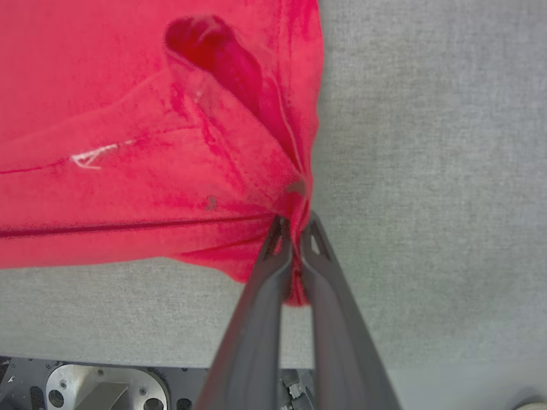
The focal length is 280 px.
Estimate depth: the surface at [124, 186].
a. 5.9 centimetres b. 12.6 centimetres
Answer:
b. 12.6 centimetres
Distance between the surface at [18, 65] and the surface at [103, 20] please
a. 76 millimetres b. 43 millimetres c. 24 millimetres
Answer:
b. 43 millimetres
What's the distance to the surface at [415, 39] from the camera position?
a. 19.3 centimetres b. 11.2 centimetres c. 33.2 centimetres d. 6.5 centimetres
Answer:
b. 11.2 centimetres
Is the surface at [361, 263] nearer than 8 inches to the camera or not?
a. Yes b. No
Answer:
a. Yes
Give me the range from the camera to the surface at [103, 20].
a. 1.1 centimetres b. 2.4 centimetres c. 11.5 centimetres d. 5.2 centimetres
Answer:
c. 11.5 centimetres
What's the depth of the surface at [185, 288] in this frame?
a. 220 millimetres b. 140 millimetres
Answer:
b. 140 millimetres
